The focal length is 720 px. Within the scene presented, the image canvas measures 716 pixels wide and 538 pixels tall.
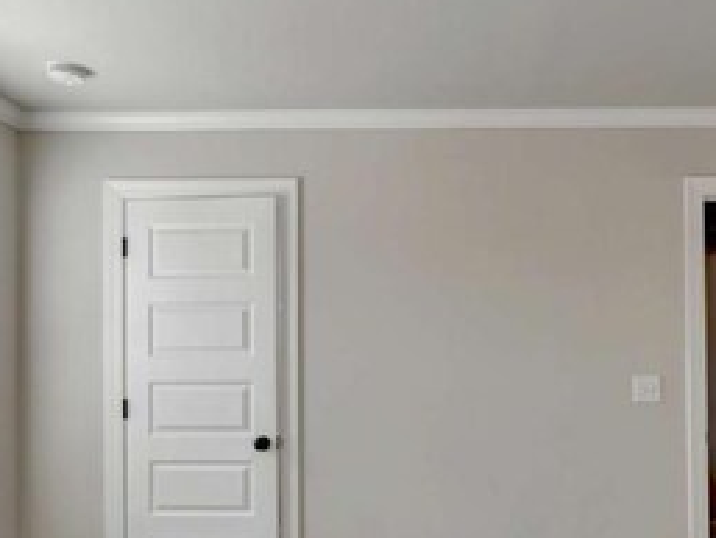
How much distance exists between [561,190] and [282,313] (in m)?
1.47

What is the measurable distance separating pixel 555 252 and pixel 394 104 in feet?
3.37

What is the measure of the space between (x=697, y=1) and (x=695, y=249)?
129 cm

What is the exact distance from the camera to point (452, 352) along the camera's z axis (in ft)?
11.2

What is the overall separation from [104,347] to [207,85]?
1325 mm

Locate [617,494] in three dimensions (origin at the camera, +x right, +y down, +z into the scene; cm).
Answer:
(126, 109, 319)

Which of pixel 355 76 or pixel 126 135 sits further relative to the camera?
pixel 126 135

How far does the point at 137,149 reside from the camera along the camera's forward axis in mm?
3791

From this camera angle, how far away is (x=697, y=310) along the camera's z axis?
3.26 m

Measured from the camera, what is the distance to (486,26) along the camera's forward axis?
106 inches

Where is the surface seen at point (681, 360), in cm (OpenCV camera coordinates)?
(157, 44, 325)

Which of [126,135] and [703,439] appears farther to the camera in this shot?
[126,135]

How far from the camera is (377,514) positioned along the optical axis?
334 cm

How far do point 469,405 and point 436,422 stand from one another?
0.59 feet

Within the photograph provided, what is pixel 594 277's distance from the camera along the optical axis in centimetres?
337

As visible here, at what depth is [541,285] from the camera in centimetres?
340

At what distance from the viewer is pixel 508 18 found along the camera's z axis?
2.61m

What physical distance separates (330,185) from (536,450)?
5.32 ft

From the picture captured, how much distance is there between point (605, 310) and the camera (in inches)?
131

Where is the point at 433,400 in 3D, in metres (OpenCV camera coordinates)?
(0.38, 0.64, 3.39)
